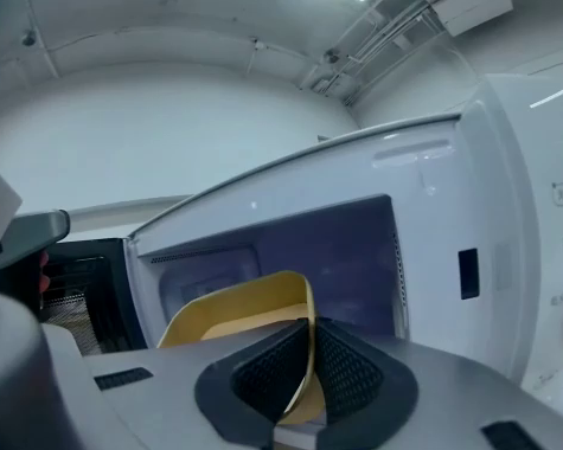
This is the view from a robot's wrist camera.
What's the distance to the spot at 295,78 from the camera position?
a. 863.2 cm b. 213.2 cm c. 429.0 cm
b
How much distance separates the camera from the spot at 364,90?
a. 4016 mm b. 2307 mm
b
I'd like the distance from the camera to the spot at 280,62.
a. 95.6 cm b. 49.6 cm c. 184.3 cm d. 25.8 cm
c
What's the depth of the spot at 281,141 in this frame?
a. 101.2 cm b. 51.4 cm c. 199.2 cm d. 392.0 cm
c
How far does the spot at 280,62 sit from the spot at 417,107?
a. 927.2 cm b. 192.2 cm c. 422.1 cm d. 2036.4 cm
b
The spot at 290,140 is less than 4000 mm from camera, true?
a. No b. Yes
b
